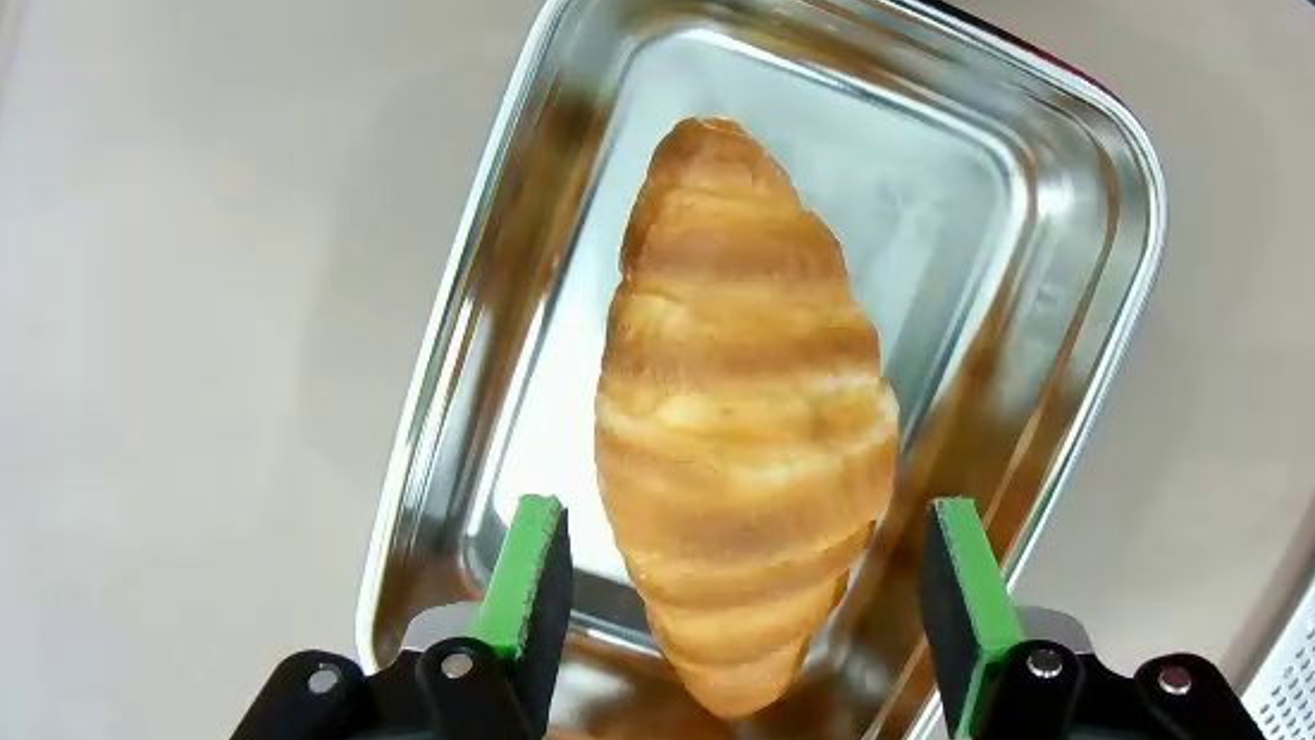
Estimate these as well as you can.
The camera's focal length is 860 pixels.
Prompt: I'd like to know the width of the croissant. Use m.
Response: 0.066 meters

